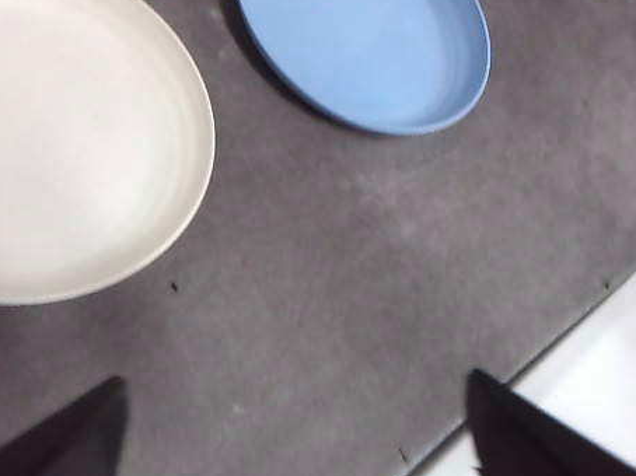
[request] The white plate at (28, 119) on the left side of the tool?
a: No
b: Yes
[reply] b
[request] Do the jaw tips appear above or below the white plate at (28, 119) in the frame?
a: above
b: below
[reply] b
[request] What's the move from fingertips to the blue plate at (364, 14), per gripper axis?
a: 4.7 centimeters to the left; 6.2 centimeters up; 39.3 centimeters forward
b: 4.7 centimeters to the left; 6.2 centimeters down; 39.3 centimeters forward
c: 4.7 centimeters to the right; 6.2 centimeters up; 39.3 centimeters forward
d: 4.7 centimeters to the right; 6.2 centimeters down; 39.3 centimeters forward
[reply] c
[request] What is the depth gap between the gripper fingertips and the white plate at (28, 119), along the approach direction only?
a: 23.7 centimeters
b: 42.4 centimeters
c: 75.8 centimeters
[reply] a
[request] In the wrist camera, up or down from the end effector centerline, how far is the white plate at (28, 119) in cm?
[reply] 1.1 centimeters up
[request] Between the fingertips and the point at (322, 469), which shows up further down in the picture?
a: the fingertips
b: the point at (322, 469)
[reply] b
